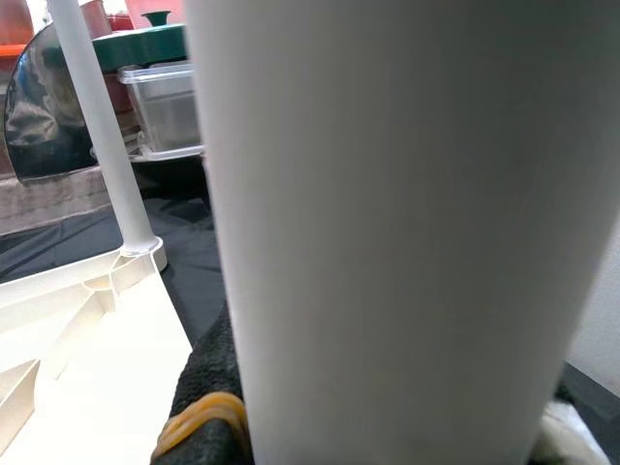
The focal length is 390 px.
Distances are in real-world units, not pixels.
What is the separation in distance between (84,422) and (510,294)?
0.37 metres

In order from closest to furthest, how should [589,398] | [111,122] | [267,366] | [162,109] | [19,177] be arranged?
1. [267,366]
2. [589,398]
3. [111,122]
4. [162,109]
5. [19,177]

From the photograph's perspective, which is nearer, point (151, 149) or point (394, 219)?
point (394, 219)

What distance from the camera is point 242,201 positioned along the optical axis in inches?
2.08

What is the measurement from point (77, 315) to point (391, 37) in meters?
0.46

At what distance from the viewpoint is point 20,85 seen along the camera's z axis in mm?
878

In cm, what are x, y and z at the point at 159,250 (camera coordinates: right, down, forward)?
(-19.7, 2.8, 49.7)

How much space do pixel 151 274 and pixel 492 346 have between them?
476 mm

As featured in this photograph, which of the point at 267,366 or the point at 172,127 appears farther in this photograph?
the point at 172,127

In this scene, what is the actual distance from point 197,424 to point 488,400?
4.5 centimetres

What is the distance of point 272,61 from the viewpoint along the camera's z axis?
4.4 cm

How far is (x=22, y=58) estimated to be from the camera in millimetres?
870

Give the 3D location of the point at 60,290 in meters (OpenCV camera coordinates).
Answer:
(-0.289, 0.071, 0.442)

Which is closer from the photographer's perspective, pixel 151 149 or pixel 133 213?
pixel 133 213

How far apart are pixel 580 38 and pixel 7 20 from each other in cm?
123.7

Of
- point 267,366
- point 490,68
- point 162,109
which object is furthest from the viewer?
point 162,109

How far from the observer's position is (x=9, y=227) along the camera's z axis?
36.35 inches

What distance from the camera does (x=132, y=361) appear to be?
1.185ft

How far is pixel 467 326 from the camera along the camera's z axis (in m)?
0.05

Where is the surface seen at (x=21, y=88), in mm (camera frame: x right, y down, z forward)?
(-664, -316, 881)

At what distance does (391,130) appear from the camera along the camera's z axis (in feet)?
0.14

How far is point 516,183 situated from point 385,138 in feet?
0.05

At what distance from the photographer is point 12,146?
2.934 ft
